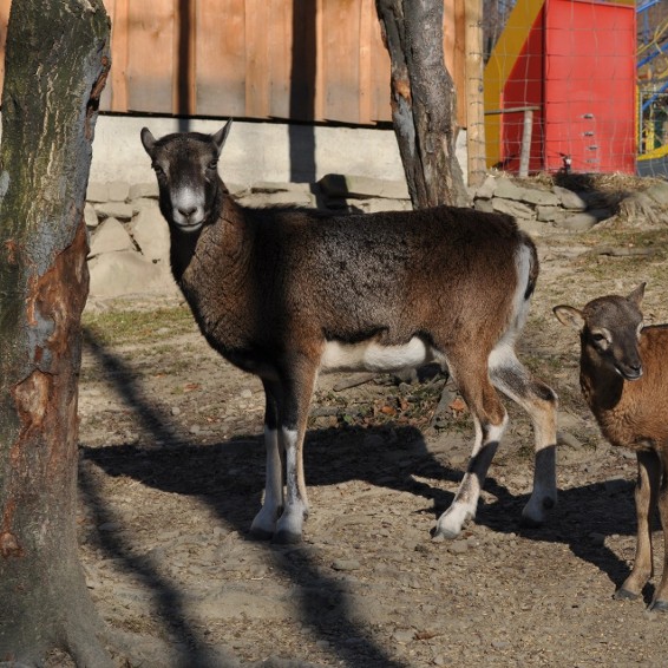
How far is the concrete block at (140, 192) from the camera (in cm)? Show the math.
Edge pixels: (128, 193), (158, 190)
Physical span: about 30.4 cm
Span in the image = sqrt((158 - 128)^2 + (193 - 190)^2) = 30 px
Focal length: about 1270 px
Depth = focal length * physical span / span in the image = 1270 * 30.4 / 30 = 1286.9 cm
